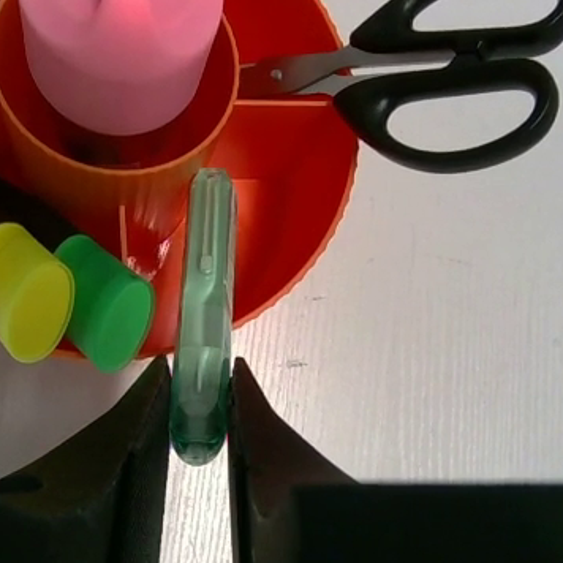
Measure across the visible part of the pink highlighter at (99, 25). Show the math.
Actual size ≈ 3.8 cm
Edge pixels: (24, 25), (217, 25)
Apparent size = 217 - 24 = 193 px
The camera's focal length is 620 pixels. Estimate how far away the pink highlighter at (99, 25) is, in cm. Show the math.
Distance from the camera = focal length * actual size / apparent size = 620 * 3.8 / 193 = 12.2 cm
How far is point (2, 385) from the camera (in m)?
0.249
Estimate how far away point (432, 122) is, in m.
0.305
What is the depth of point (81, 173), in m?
0.149
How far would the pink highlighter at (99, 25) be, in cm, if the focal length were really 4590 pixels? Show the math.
Distance from the camera = focal length * actual size / apparent size = 4590 * 3.8 / 193 = 90.4 cm
